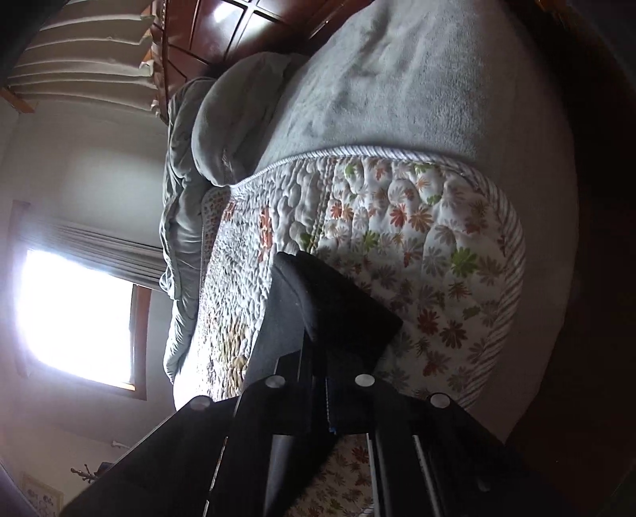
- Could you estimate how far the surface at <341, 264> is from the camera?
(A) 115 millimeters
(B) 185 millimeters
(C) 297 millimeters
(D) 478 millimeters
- B
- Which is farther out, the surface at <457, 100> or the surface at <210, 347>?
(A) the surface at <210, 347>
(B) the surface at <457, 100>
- A
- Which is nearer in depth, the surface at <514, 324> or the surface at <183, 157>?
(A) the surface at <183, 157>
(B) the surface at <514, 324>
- B
